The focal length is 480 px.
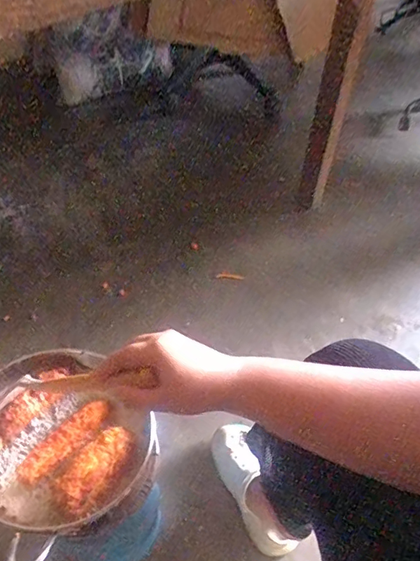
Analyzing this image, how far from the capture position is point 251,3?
1347 millimetres

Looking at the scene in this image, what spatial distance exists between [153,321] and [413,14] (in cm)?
123.7

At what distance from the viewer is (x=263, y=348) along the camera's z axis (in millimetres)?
1199

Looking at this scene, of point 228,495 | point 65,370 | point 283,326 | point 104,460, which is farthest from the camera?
point 283,326

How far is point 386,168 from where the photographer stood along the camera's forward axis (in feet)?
4.985

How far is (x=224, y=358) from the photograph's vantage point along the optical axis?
433 mm

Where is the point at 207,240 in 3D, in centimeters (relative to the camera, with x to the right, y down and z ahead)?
(-0.7, -8.4, 124.3)

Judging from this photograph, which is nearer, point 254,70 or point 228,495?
point 228,495

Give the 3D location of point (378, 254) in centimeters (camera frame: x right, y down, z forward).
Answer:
(44.3, -5.0, 134.9)

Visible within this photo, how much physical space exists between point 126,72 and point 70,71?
173 mm

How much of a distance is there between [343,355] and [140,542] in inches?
21.18

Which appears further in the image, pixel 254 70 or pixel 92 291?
pixel 254 70

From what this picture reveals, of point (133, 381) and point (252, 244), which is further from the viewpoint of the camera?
point (252, 244)

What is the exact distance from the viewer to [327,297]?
1234 mm

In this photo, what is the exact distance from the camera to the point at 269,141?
5.453ft

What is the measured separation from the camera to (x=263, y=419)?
16.40 inches

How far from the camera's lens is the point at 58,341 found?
1.212 meters

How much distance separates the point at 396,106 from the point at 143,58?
818mm

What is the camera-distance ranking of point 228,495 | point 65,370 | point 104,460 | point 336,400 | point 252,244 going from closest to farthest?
point 336,400
point 104,460
point 65,370
point 228,495
point 252,244

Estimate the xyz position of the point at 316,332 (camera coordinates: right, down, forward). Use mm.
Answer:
(256, 136, 1178)

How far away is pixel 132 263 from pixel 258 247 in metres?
0.373

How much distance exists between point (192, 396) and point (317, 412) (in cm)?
10.8

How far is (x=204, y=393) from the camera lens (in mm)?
418
